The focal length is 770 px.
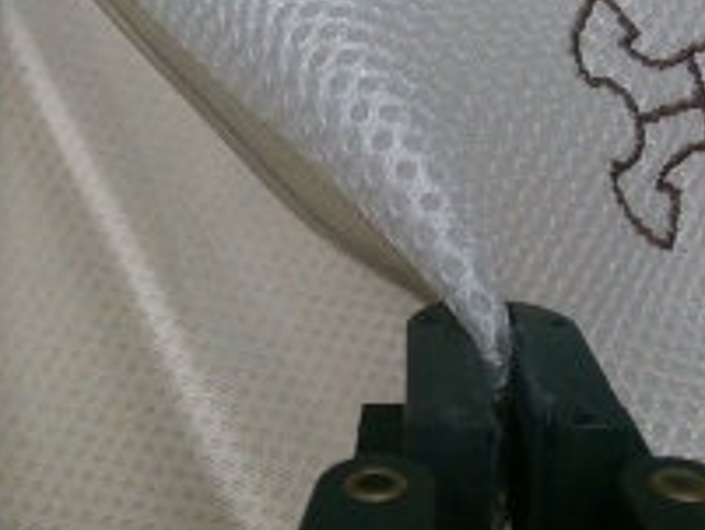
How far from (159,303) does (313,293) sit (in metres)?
0.035

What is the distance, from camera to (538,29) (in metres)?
0.188

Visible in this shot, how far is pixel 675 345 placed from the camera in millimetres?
174

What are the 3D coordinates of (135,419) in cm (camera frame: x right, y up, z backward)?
(-4.6, -3.3, -16.5)

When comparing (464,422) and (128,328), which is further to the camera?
(128,328)

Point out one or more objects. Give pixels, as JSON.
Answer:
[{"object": "mesh", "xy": [450, 240]}]

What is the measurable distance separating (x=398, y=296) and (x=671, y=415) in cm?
6.8

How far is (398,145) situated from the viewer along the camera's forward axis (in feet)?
0.407

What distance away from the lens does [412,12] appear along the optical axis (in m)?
0.176

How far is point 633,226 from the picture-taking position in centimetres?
18.4

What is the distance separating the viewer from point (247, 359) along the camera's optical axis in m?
0.167

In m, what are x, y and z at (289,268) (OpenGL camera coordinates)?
(-0.014, -0.001, -0.172)

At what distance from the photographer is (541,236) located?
180 millimetres

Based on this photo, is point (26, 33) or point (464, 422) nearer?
point (464, 422)

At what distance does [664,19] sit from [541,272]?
0.258 feet

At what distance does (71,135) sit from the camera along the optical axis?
189mm

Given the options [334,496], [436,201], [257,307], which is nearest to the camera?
[334,496]

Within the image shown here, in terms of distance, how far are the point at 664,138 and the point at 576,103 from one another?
25 mm
